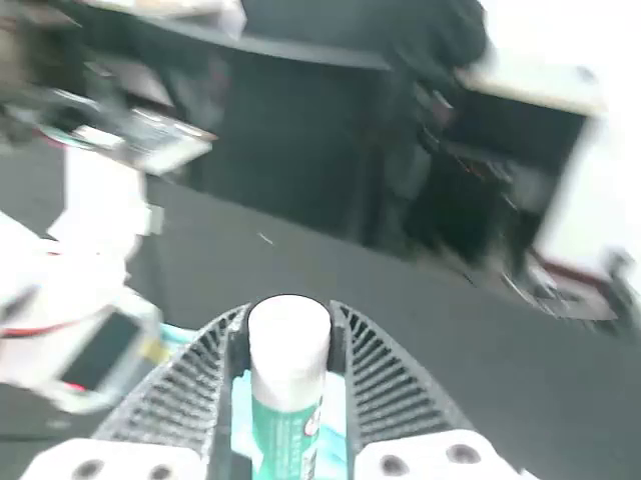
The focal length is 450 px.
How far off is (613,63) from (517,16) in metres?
0.343

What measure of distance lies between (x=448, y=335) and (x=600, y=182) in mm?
1517

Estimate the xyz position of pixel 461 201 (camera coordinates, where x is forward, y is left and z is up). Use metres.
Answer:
(1.715, -0.553, 0.126)

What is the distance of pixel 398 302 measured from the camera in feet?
1.561

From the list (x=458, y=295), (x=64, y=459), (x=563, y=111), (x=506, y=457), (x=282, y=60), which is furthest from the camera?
(x=563, y=111)

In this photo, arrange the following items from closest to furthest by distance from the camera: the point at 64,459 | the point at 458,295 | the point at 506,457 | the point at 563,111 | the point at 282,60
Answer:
the point at 64,459 < the point at 506,457 < the point at 458,295 < the point at 282,60 < the point at 563,111

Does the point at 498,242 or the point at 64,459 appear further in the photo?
the point at 498,242

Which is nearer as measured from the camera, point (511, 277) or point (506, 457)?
point (506, 457)

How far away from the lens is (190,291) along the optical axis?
1.526ft

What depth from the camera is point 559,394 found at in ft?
1.305

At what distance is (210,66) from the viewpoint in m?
0.786

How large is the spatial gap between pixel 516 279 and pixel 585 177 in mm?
441

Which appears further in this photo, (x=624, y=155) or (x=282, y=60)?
(x=624, y=155)

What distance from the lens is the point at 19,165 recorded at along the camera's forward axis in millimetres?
646

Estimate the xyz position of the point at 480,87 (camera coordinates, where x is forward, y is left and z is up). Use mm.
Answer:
(1486, -540, 481)

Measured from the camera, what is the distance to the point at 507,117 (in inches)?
58.79

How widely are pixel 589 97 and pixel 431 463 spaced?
5.351ft

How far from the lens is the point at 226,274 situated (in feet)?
1.609

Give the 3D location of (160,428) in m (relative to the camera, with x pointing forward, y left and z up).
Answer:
(0.081, 0.027, -0.035)

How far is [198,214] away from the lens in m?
0.579

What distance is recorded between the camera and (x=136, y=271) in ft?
1.589

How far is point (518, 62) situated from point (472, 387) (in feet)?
5.128

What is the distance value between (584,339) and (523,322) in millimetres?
58
